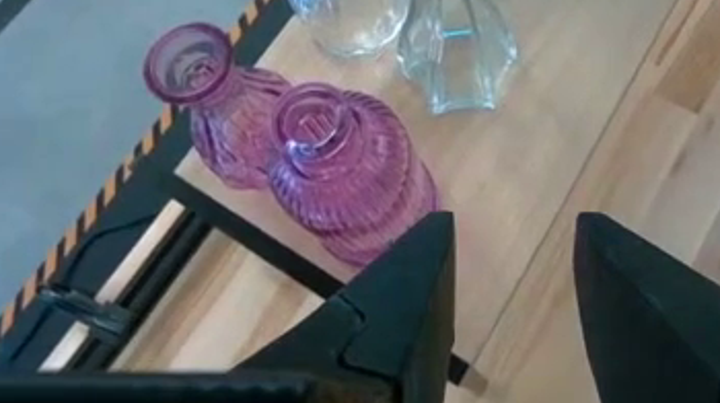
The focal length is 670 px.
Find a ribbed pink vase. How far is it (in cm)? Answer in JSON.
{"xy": [350, 179], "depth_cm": 25.5}
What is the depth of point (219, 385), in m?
0.035
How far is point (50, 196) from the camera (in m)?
1.466
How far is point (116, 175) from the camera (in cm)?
145.7
